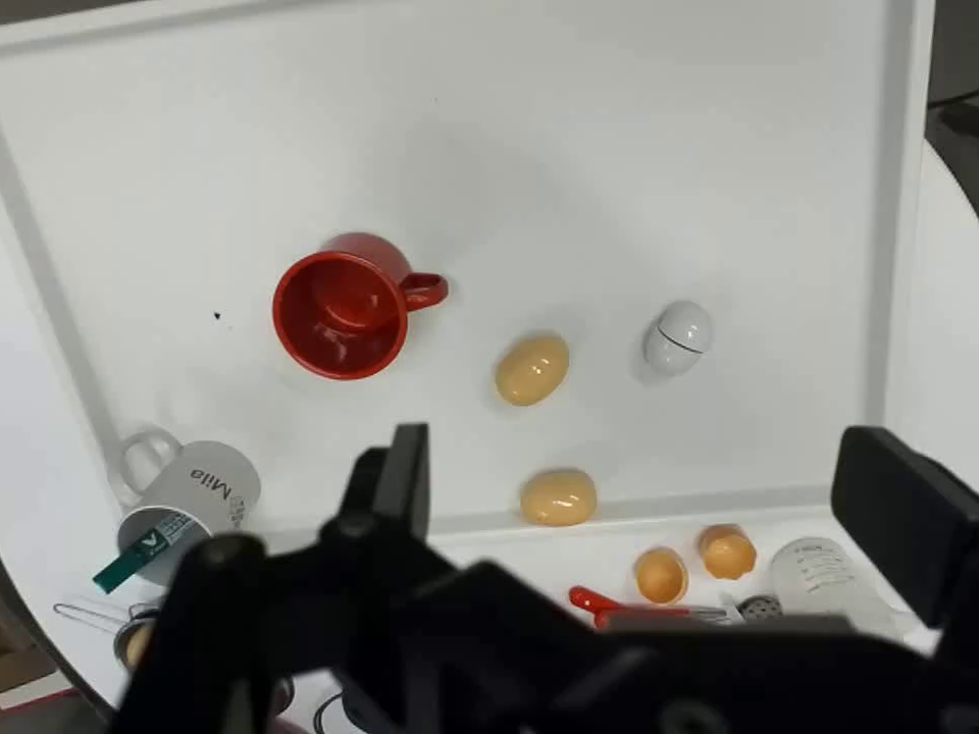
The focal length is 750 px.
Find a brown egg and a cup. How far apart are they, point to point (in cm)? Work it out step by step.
Brown egg: pixel (557, 497), depth ≈ 61.5 cm
Cup: pixel (204, 487), depth ≈ 60.0 cm
Offset across the image ≈ 28.4 cm
Depth offset = 61.5 − 60.0 = 1.5 cm
Distance = √(offset across the image² + depth offset²) = √(28.4² + 1.5²) = 28.4 cm
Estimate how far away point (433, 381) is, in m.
0.61
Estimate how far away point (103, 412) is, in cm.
63.1
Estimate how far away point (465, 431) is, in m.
0.63
